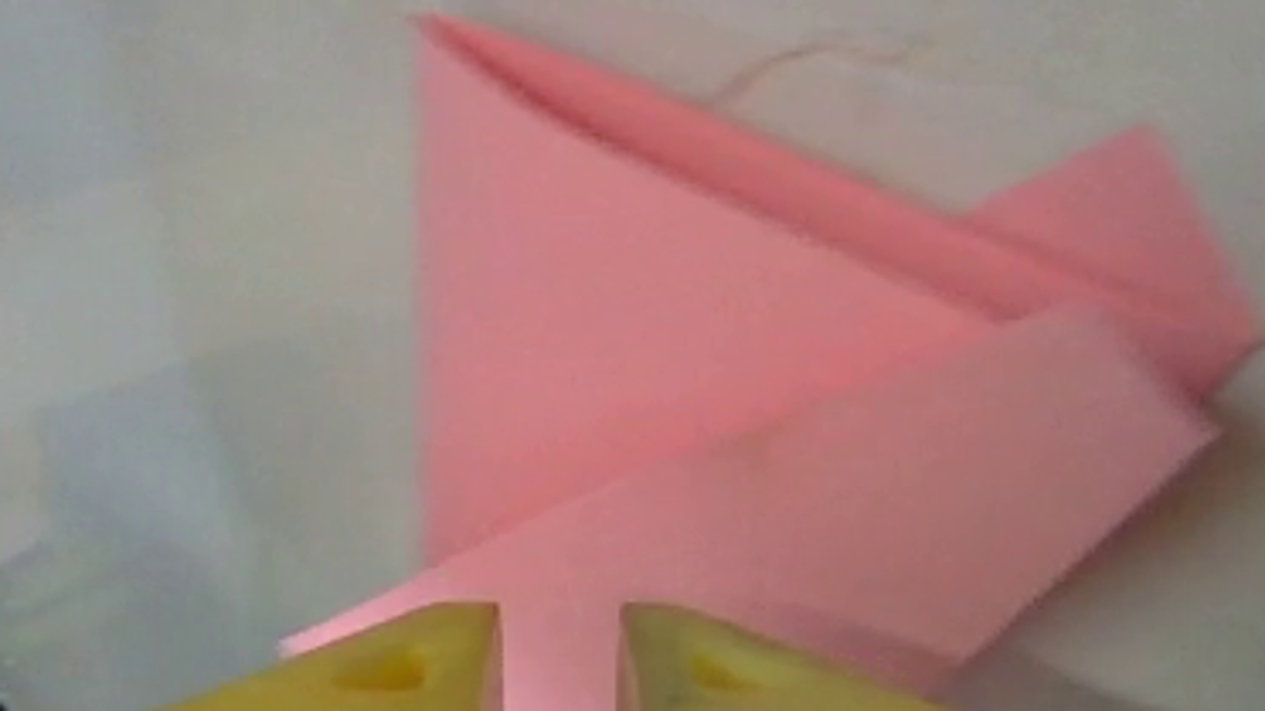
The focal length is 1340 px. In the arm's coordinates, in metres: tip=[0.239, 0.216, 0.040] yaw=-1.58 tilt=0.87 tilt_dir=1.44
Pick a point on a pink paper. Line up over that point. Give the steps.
Pink paper: at (906, 511)
Spot straight below the gripper: (848, 494)
Gap right in the image ≈ 0.005 m
Gap up in the image ≈ 0.001 m
Image right, in the arm's axes = (cos(yaw), sin(yaw)) = (cos(-1.58), sin(-1.58)) = (-0.009, -1.000)
Image up, in the arm's axes = (-sin(yaw), cos(yaw)) = (1.000, -0.009)
Move = gap right × image right + gap up × image up = 0.005 × (-0.009, -1.000) + 0.001 × (1.000, -0.009) = (0.001, -0.005) m
New position = tip + move = (0.239, 0.216) + (0.001, -0.005) = (0.240, 0.211) m
Length of the move = √(0.001² + (-0.005)²) = 0.005 m
Lined up before the move (within 0.02 m)? 0.005 < 0.02, so yes
